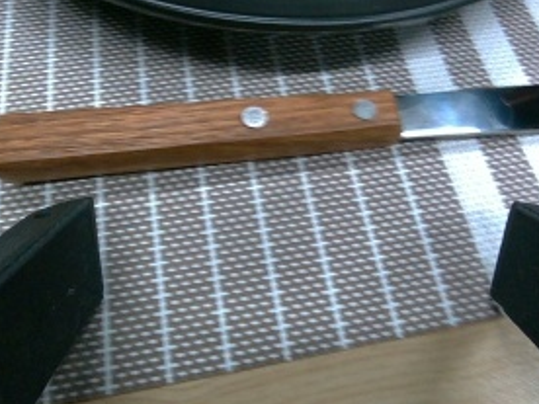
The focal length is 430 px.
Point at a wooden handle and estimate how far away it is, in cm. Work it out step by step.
Pixel: (61, 145)
Endpoints: (192, 104), (196, 164)
Size in pixels = sqrt((196 - 192)^2 + (164 - 104)^2) = 60 px
Physical size ≈ 1.5 cm
Depth = focal length * physical size / size in pixels = 430 * 1.5 / 60 = 10.8 cm
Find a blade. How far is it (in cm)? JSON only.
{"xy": [526, 110], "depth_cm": 11.5}
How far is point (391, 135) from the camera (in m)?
0.107
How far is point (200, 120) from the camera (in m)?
0.103
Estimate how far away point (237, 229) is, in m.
0.104
